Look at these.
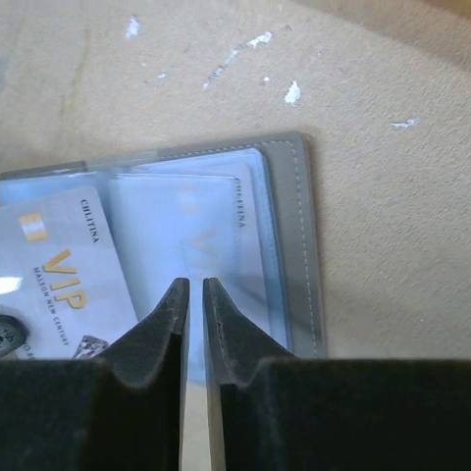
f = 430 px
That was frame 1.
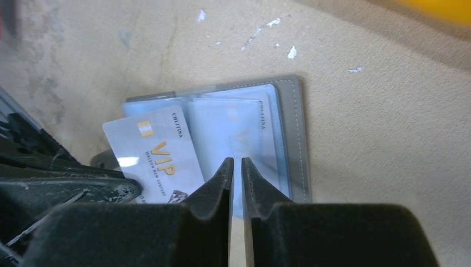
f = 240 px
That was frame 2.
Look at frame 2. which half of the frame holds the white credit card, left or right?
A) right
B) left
B)

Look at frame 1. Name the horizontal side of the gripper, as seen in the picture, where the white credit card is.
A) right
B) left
B)

